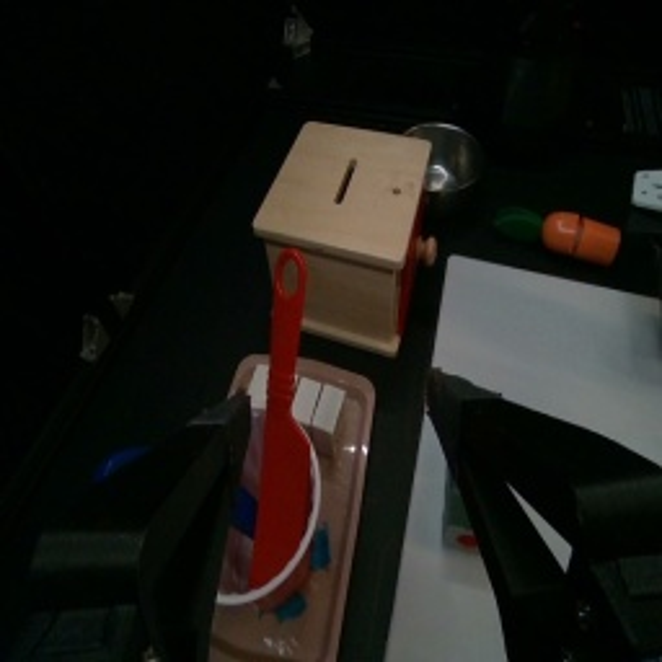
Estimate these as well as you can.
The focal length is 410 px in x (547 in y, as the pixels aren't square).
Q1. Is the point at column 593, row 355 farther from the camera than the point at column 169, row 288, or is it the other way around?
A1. The point at column 169, row 288

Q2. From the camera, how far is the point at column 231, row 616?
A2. 32.1cm

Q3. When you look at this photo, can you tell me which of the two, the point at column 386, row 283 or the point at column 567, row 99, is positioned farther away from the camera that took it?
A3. The point at column 567, row 99

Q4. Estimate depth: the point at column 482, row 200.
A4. 55.1cm

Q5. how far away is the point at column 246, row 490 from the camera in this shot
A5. 30.4cm

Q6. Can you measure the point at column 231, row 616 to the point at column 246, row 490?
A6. 8.5cm

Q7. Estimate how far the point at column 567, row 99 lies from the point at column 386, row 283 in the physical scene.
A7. 38.6cm

